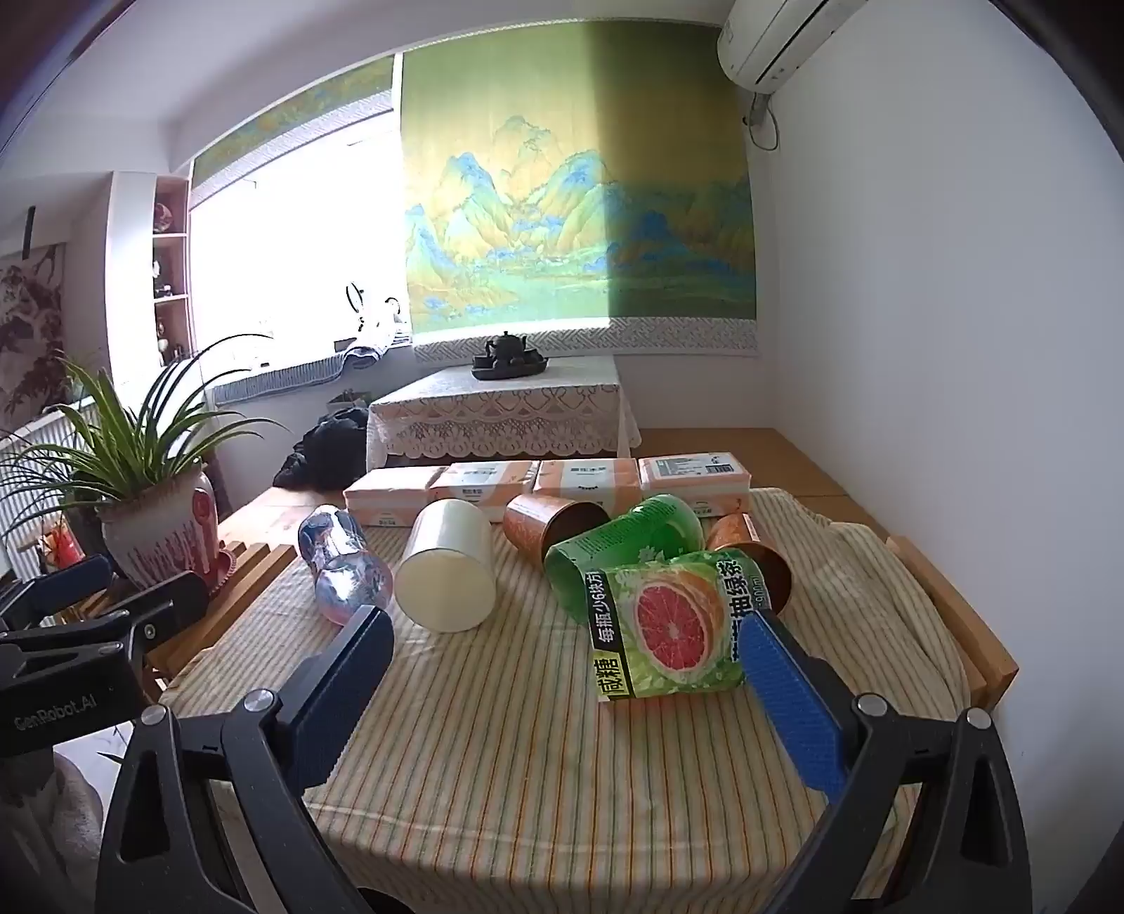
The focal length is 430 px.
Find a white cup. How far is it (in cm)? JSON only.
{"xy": [442, 578], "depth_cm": 28.7}
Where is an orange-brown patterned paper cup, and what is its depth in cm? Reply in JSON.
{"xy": [735, 531], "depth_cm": 29.7}
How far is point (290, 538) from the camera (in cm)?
109.2
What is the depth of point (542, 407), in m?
1.108
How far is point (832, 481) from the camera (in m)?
1.234
